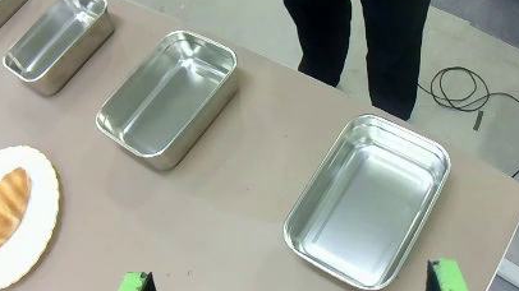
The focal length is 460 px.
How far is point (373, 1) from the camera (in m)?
1.021
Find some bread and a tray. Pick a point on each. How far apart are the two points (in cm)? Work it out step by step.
Bread: at (0, 208), depth: about 55.4 cm
Tray: at (356, 223), depth: about 52.2 cm
Difference across the image: about 46.9 cm
Depth difference = 55.4 - 52.2 = 3.2 cm
Distance = sqrt(difference across the image^2 + depth difference^2) = sqrt(46.9^2 + 3.2^2) = 47.0 cm
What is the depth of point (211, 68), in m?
0.625
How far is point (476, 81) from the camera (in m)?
1.610
